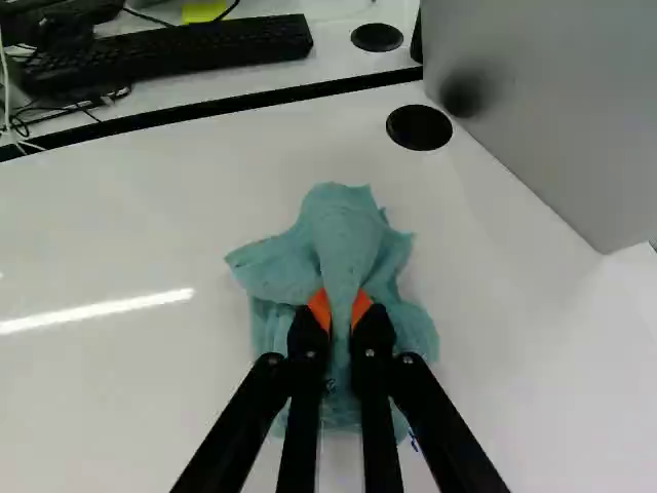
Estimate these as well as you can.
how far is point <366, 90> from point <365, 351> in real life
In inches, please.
approx 15.1 inches
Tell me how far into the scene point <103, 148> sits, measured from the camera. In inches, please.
Depth: 12.7 inches.
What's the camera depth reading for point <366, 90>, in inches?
14.4 inches or so.
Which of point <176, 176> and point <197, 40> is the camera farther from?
Point <197, 40> is further.
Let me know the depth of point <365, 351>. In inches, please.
Estimated at 4.8 inches.
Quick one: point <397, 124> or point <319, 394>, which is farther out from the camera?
The farther one is point <397, 124>.
